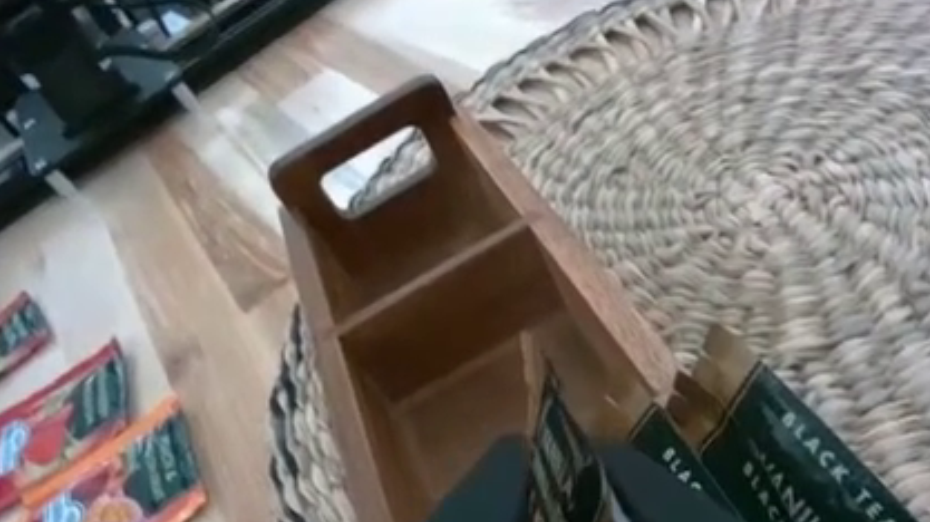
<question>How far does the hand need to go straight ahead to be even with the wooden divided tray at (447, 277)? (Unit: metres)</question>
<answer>0.103</answer>
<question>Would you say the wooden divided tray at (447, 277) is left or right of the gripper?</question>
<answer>left</answer>
